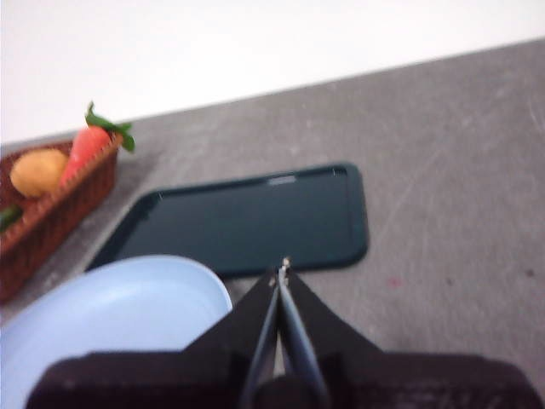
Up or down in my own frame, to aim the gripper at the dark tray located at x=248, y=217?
down
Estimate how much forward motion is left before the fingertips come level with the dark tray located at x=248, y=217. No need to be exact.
0.26 meters
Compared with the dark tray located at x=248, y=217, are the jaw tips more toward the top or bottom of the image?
bottom
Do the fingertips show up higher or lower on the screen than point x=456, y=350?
higher
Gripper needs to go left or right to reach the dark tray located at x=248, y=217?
left
